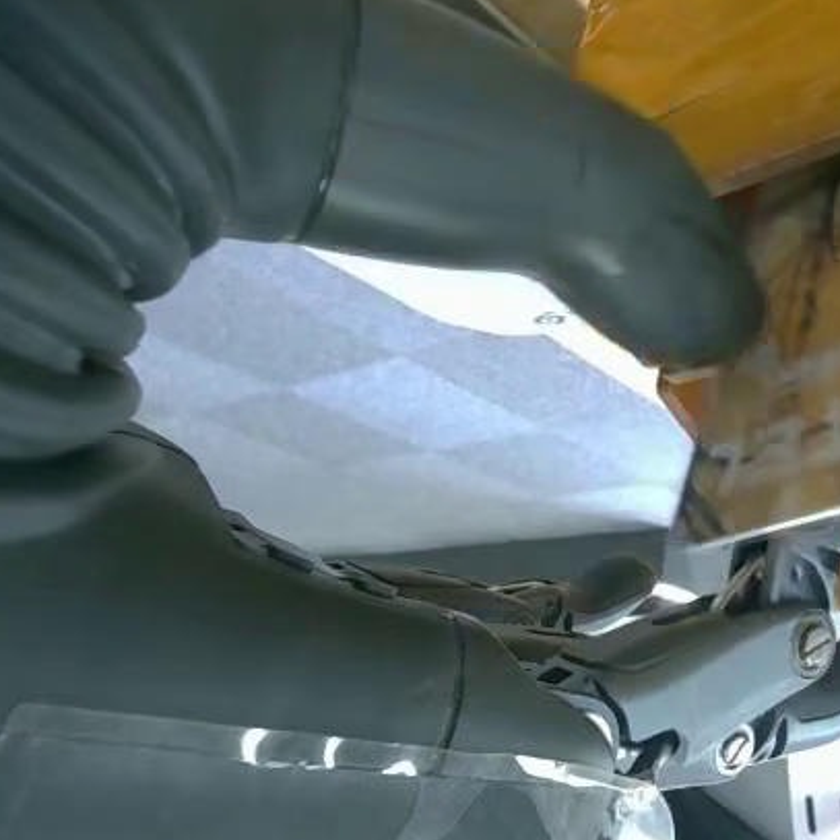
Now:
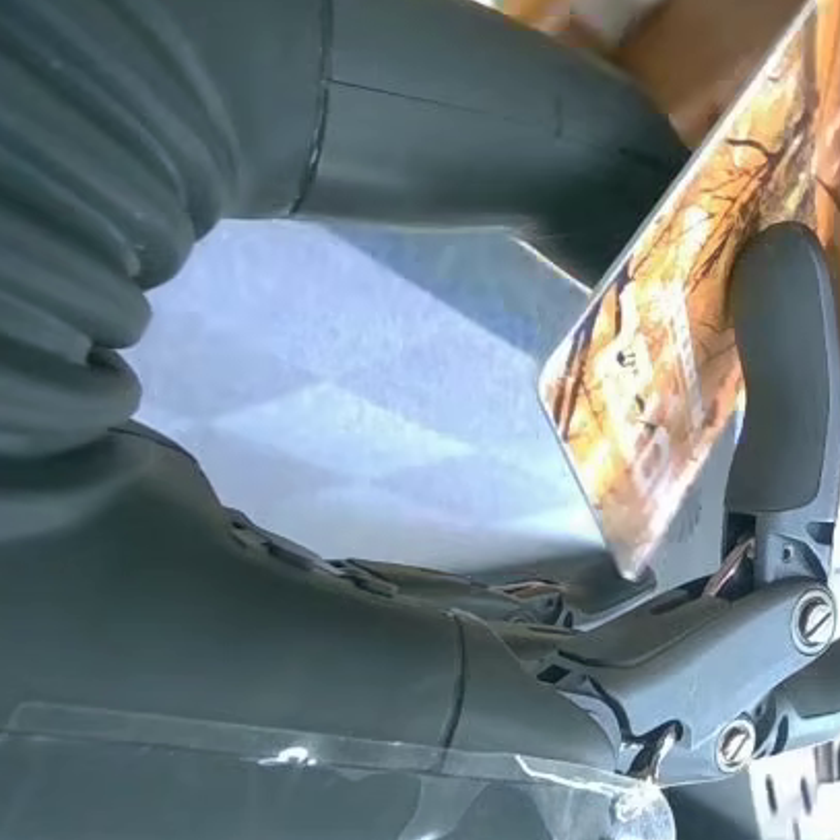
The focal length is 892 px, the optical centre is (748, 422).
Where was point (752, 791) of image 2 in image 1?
[791, 813]
